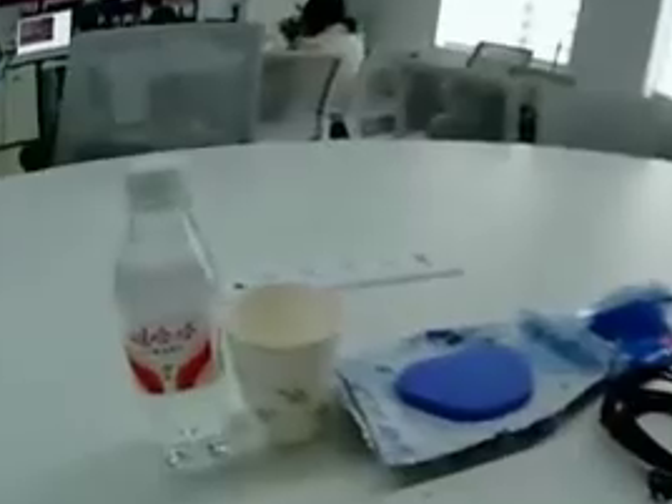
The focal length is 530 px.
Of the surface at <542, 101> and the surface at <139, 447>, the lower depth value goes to the surface at <139, 447>.
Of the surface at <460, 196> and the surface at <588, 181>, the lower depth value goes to the surface at <460, 196>.
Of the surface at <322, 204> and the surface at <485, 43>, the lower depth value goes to the surface at <322, 204>.
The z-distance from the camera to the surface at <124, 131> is 111.5 centimetres.
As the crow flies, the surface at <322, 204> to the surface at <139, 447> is 46.3 centimetres.
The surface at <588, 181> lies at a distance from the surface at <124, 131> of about 98.3 centimetres.
